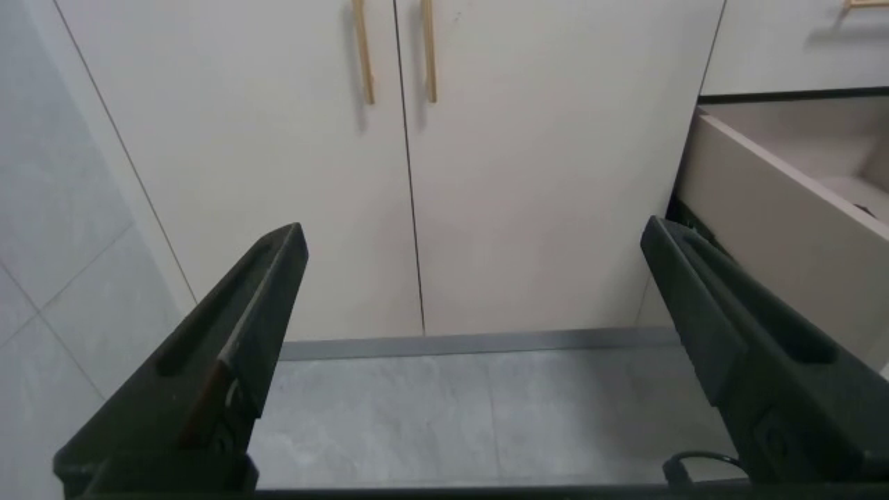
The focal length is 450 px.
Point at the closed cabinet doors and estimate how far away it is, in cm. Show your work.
Position in the image: (416, 165)
Opposite edges: (410, 168), (675, 168)
Size in pixels = 675 − 410 = 265 px
True size ≈ 40.0 cm
Depth = focal length × true size ÷ size in pixels = 450 × 40.0 ÷ 265 = 67.9 cm
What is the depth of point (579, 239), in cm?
75.1
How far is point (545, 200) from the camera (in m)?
0.70
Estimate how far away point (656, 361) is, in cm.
92.1
